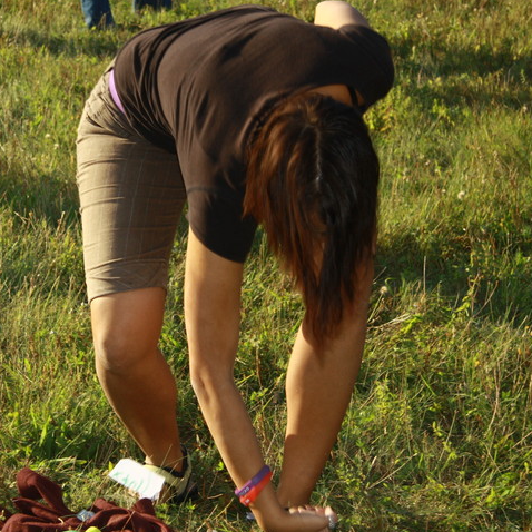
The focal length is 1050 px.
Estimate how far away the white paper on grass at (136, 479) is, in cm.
302.3
